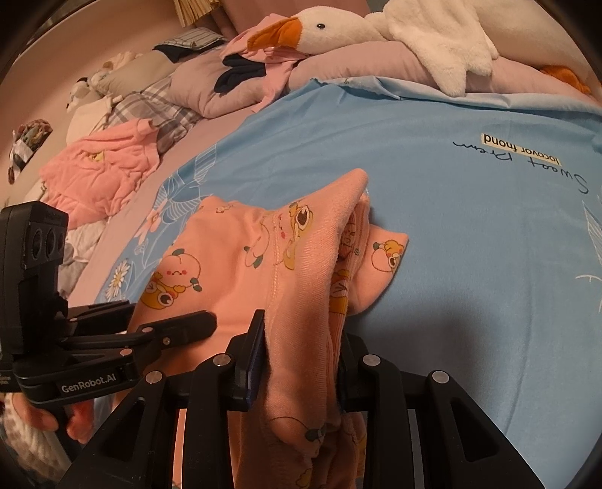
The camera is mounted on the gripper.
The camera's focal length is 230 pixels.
Find the distance between pixel (243, 258) and the camera. In m, please. Answer: Roughly 0.163 m from the viewpoint.
Distance from pixel (473, 152) to pixel (388, 125) in m? Answer: Looks like 0.103 m.
Now determine: pixel (313, 107) or pixel (312, 406), which is farther from the camera? Answer: The more distant is pixel (313, 107).
Which is farther out, pixel (306, 158) or pixel (473, 152)? Answer: Pixel (306, 158) is the more distant one.
How much distance separates the camera from pixel (171, 359) in m? Answer: Estimated at 0.125 m.
how far away is pixel (171, 359) from pixel (306, 158)
In m, please. Answer: They're about 0.227 m apart.
